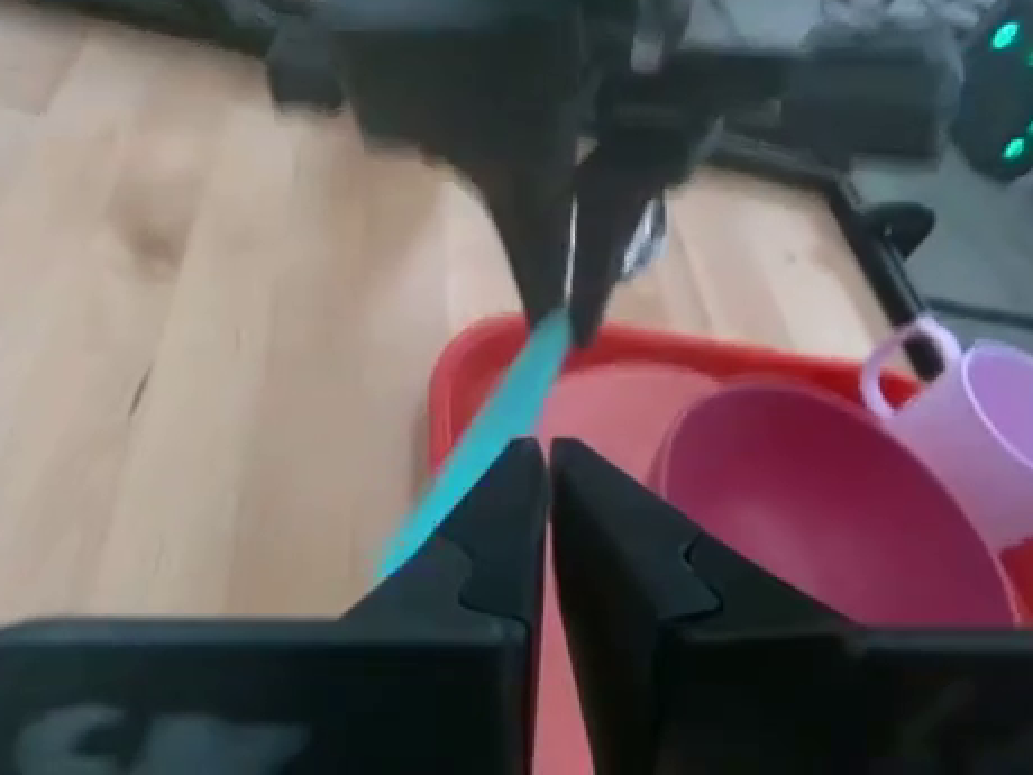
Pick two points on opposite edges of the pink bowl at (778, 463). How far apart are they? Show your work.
Physical size ≈ 14.6 cm
Edge pixels: (683, 413), (1012, 607)
Apparent size = √((1012 − 683)² + (607 − 413)²) = 382 px
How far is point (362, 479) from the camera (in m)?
0.325
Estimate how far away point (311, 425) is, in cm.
33.4
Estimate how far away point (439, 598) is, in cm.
6.2
